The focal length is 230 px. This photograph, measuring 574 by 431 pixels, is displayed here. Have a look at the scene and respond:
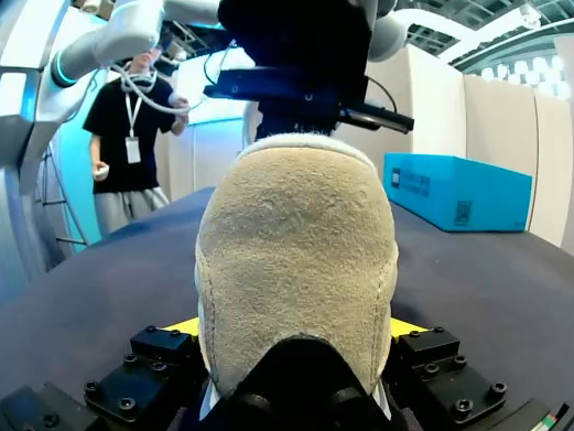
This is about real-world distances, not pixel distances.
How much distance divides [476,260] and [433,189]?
0.197m

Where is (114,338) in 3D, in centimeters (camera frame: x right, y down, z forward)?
(-13.6, 9.1, 12.3)

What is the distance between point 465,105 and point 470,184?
6.803ft

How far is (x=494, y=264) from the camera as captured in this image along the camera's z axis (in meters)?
0.221

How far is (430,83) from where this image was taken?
1.384 m

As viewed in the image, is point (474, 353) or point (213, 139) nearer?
point (474, 353)

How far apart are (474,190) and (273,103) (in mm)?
413

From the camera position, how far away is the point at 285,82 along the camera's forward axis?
11.7 cm

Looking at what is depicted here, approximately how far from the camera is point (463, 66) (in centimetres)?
287.4

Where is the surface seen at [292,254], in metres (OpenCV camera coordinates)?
(0.002, 0.012, 0.072)

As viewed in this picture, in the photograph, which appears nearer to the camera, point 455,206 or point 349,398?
point 349,398

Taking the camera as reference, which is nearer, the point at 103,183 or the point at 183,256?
the point at 183,256

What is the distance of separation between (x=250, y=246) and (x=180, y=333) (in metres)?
0.052

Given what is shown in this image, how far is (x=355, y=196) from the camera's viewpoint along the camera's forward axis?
0.073m

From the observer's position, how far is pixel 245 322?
0.069 m

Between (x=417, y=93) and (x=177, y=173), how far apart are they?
2.134m

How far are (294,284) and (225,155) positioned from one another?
6.363ft

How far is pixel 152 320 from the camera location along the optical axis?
0.153m

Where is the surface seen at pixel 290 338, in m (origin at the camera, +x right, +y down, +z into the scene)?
(0.001, 0.037, 0.064)

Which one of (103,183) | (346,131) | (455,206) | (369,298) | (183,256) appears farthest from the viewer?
(346,131)

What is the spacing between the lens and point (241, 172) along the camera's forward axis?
0.253 feet

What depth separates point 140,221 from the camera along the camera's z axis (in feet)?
1.439

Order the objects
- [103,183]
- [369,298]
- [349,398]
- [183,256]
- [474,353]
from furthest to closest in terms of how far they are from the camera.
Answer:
[103,183], [183,256], [474,353], [369,298], [349,398]
